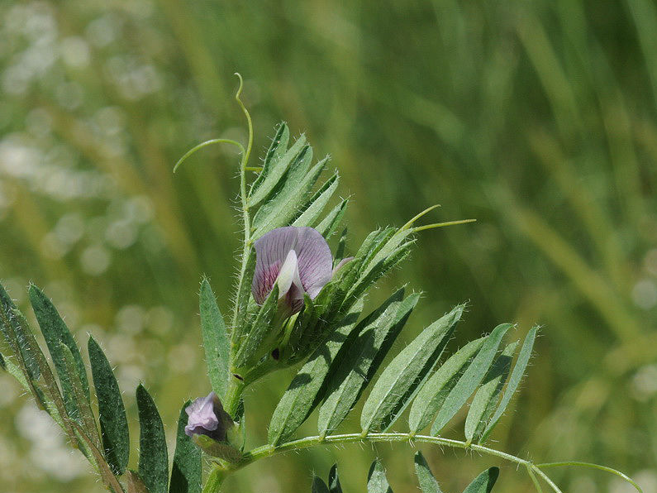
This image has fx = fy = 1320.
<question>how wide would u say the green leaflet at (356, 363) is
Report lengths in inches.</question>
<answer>Looks like 0.2 in.</answer>
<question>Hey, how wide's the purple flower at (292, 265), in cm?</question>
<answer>Around 1.1 cm, I'd say.</answer>
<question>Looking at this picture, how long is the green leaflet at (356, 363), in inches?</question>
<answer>Roughly 0.8 in at its longest.</answer>
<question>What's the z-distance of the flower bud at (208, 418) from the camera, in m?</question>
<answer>It's about 0.149 m away.</answer>
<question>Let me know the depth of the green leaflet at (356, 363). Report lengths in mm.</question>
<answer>165 mm, roughly.</answer>
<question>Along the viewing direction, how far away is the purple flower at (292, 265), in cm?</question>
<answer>The camera is 15.4 cm from the purple flower at (292, 265).</answer>
